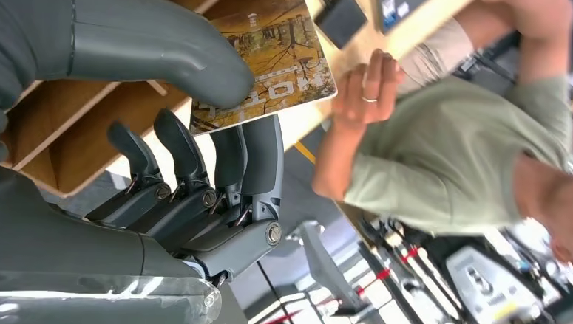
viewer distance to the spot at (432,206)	691 millimeters.
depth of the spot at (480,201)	689 millimeters.
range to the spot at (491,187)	685 millimeters.
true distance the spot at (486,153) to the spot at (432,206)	157 millimeters.
